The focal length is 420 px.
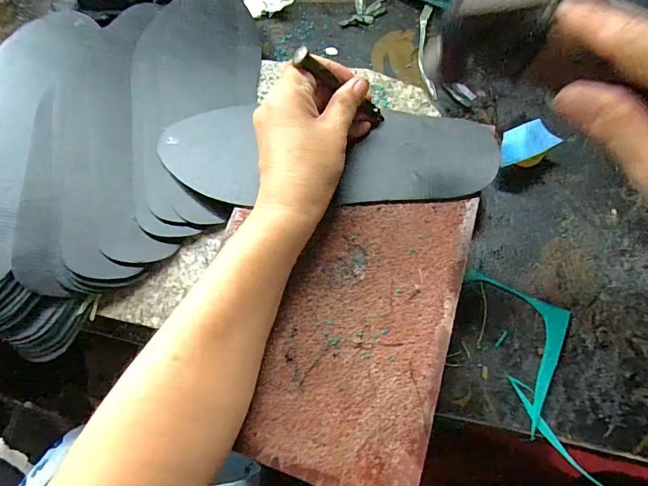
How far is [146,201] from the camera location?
1.143ft

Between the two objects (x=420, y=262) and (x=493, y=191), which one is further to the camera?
(x=493, y=191)

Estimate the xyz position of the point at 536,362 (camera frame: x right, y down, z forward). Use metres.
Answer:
(0.151, 0.085, 0.295)

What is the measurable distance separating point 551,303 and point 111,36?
0.46 metres

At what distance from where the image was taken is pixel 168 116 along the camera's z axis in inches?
14.72

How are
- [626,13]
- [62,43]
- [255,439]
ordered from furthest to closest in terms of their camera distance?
[62,43] > [255,439] > [626,13]

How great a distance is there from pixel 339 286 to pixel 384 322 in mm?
41

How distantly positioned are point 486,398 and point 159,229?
0.926ft

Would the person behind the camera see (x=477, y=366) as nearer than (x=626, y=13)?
No

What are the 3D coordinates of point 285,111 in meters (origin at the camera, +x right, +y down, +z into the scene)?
(-0.026, -0.086, 0.272)

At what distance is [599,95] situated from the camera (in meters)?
0.19

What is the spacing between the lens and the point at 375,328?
0.28 meters

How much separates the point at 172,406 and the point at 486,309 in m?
0.23

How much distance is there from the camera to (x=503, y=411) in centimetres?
28.8

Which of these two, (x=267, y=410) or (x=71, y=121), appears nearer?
(x=267, y=410)

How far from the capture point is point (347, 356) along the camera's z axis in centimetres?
27.8

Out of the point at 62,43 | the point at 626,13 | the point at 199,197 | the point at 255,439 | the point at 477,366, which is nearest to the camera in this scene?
the point at 626,13

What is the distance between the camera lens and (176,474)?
220mm

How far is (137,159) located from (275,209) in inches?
6.58

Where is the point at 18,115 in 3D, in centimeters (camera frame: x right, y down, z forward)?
(-25.7, -10.7, 35.0)

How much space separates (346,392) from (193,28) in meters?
0.38

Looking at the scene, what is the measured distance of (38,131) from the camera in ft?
1.14

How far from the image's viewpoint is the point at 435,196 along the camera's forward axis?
0.31 metres
